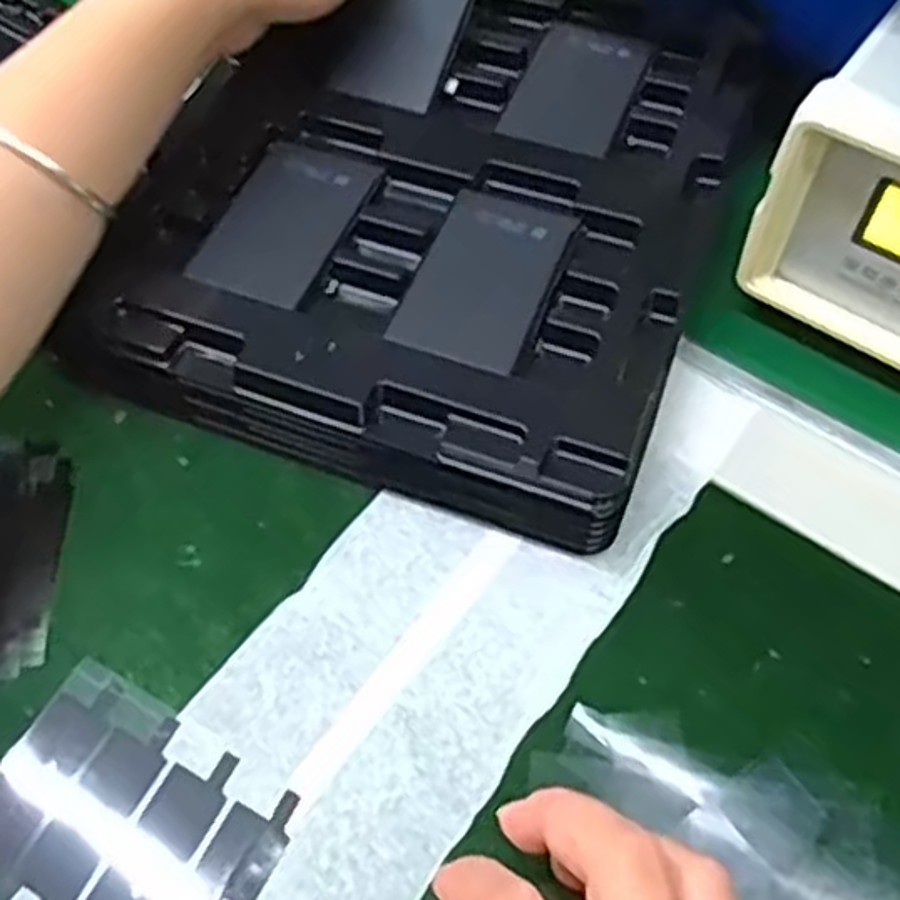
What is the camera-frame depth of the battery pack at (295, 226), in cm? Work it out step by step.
Edges: (330, 152), (235, 293)
Actual span across the line of sight ≈ 6.5 cm
Span in pixels = √((330 - 235)² + (293 - 152)²) = 170 px
Focal length ≈ 1030 px
Distance = focal length · actual span / span in pixels = 1030 · 6.5 / 170 = 39.4 cm
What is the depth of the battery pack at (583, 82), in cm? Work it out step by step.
Edges: (603, 32), (548, 147)
Actual span across the line of sight ≈ 5.5 cm
Span in pixels = √((603 - 548)² + (147 - 32)²) = 127 px
Distance = focal length · actual span / span in pixels = 1030 · 5.5 / 127 = 44.6 cm
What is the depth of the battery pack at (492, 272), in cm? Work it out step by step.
Edges: (516, 201), (450, 361)
Actual span across the line of sight ≈ 6.3 cm
Span in pixels = √((516 - 450)² + (361 - 201)²) = 173 px
Distance = focal length · actual span / span in pixels = 1030 · 6.3 / 173 = 37.5 cm
